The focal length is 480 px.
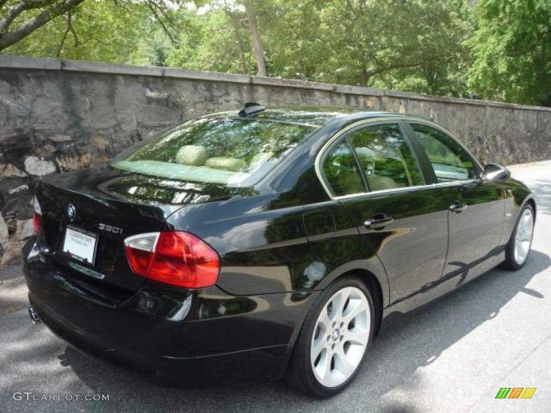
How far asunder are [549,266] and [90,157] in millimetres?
4899

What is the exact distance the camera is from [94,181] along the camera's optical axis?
8.38 ft

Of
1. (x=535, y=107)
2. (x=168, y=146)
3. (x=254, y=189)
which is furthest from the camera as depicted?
(x=535, y=107)

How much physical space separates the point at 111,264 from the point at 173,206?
391 millimetres

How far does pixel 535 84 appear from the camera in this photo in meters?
25.1

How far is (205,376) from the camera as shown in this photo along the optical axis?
6.97 ft

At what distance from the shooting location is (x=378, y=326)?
291 cm

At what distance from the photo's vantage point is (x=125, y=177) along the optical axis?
2.58 meters

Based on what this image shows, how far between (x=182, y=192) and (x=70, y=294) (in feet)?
2.34

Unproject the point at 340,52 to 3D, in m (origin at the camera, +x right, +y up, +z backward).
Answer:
(3.39, 8.05, -25.30)

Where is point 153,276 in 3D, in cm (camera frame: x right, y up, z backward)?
(-52, -30, -204)

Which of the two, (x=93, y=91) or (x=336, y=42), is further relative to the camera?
(x=336, y=42)

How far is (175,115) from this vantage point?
602cm

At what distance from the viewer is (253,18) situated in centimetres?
2352

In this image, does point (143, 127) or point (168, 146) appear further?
point (143, 127)

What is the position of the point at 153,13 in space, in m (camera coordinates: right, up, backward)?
(-2.75, 4.34, -10.88)

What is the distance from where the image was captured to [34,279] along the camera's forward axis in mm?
2516

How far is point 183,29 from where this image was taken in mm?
12133

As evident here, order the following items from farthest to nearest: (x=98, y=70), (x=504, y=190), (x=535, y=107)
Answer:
(x=535, y=107)
(x=98, y=70)
(x=504, y=190)

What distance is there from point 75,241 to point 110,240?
281 mm

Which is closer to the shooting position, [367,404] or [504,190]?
[367,404]

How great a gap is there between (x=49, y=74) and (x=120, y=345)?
12.1 feet

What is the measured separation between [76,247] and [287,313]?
1.05 m
